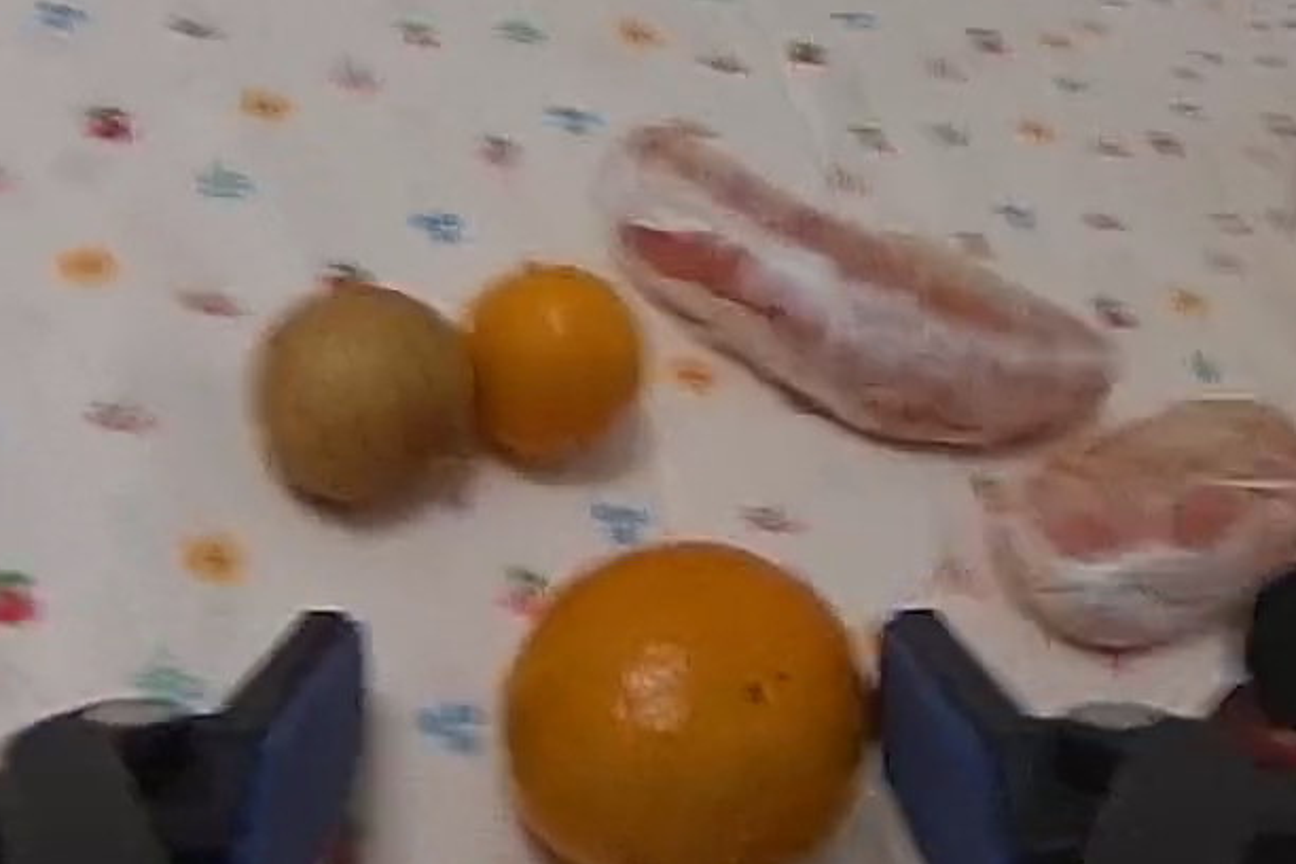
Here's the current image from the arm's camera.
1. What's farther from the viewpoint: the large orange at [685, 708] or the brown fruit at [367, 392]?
the brown fruit
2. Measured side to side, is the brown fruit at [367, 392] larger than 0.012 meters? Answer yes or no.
yes
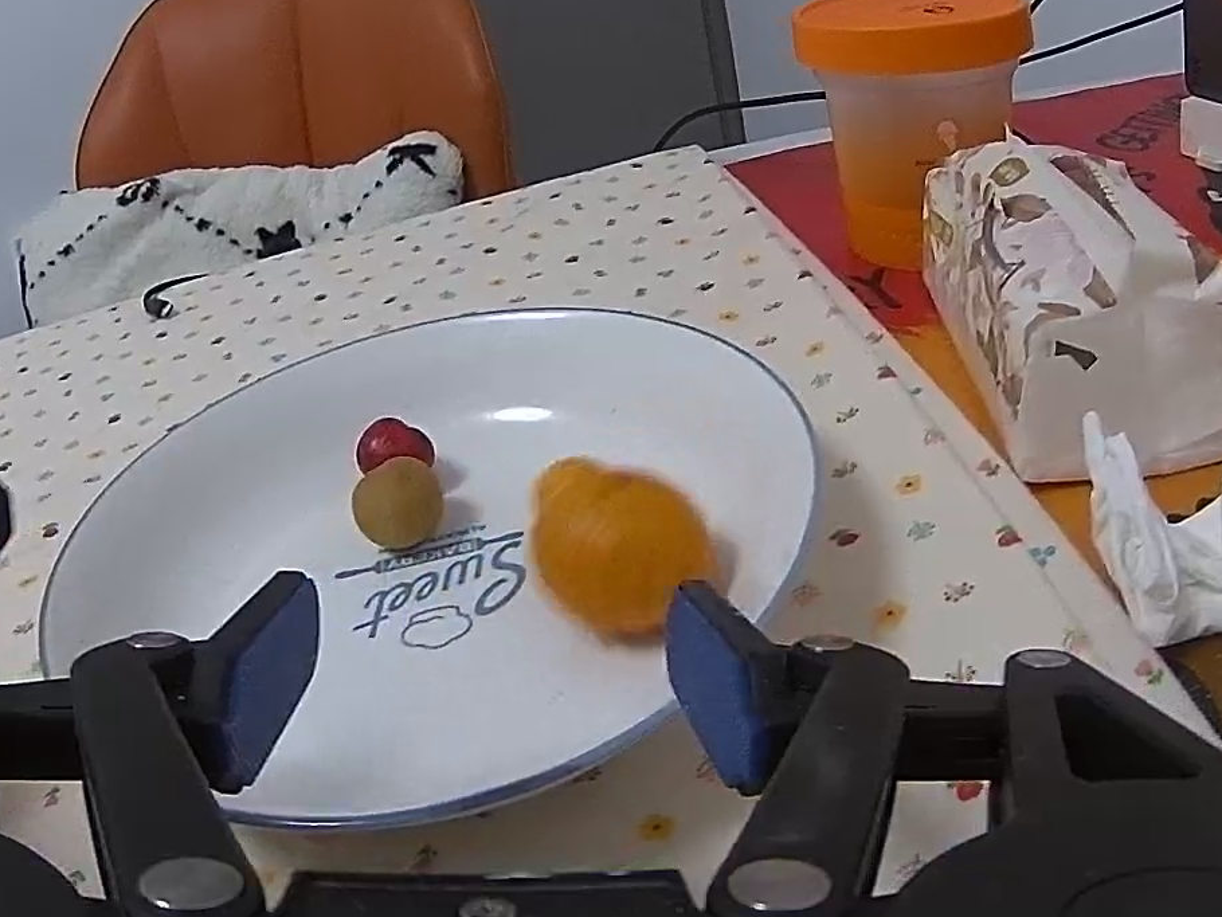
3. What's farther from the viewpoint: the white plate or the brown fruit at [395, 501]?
the brown fruit
